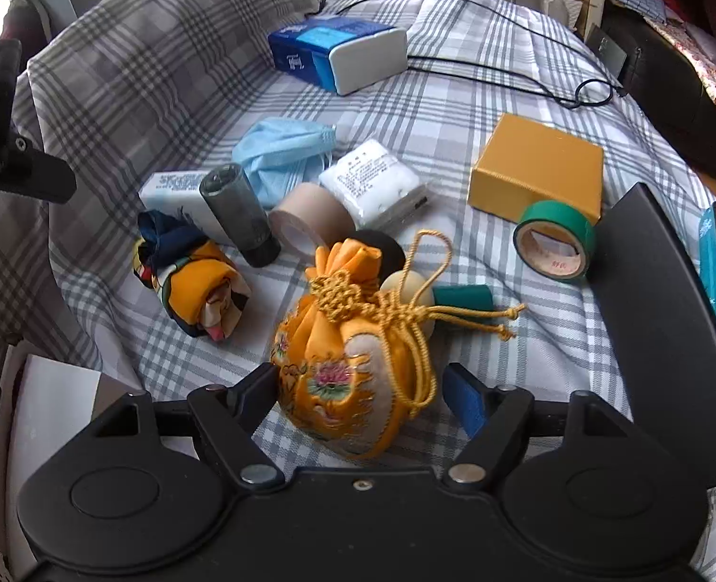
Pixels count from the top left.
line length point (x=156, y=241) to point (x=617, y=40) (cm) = 125.5
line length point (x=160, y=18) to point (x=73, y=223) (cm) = 24.0
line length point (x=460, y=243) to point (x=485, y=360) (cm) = 7.4
